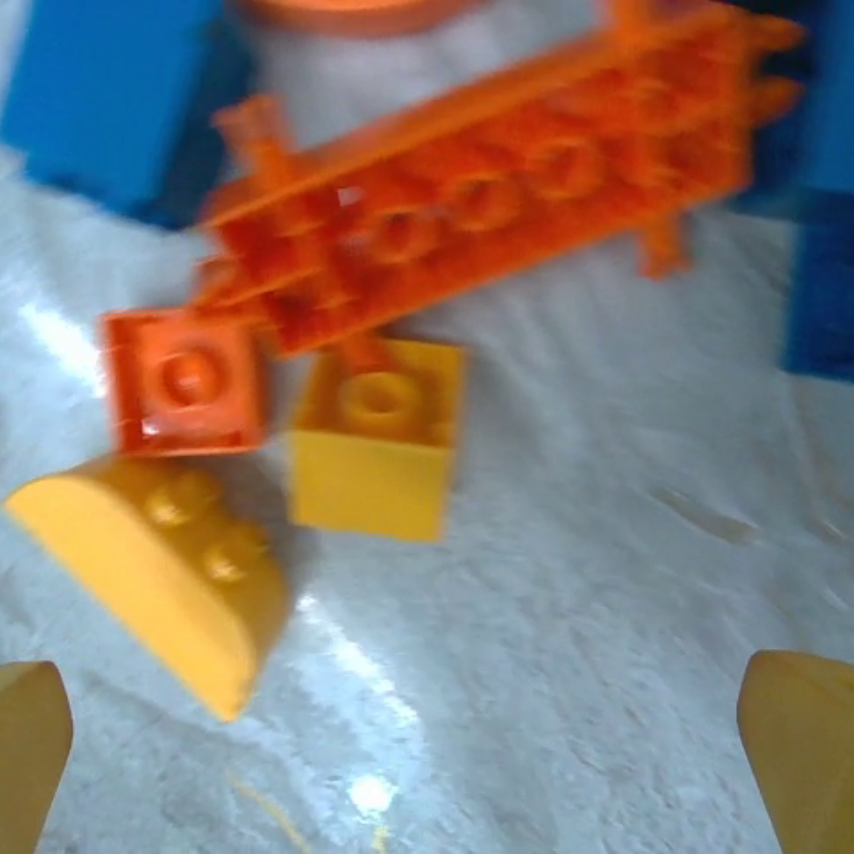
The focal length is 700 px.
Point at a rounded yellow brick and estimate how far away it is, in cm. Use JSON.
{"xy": [164, 570], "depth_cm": 13.5}
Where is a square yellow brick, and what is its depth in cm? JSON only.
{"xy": [374, 433], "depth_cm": 13.3}
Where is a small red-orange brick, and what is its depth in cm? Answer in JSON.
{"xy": [185, 379], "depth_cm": 15.2}
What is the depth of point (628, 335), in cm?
15.3
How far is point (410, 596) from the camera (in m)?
0.166
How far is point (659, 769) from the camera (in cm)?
16.8
